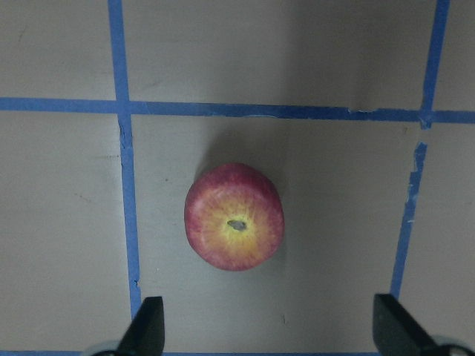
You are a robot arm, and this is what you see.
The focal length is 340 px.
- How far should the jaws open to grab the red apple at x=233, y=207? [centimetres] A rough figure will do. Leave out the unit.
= 7
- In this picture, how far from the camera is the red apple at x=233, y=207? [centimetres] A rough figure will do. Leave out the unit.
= 23
